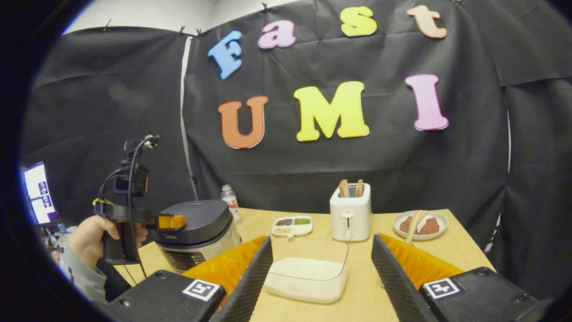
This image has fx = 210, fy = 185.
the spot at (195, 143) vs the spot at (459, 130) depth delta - 53.0cm
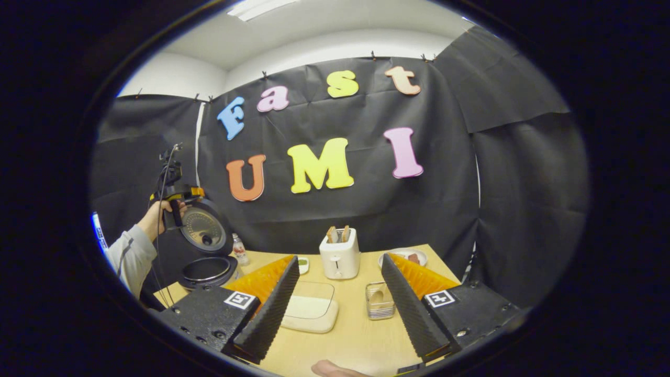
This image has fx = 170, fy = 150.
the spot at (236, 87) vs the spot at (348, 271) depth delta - 44.5cm
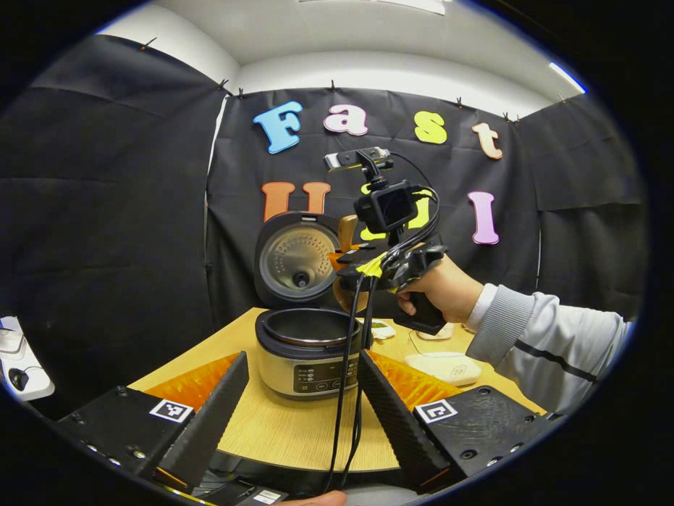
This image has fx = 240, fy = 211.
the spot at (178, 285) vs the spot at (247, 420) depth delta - 55.6cm
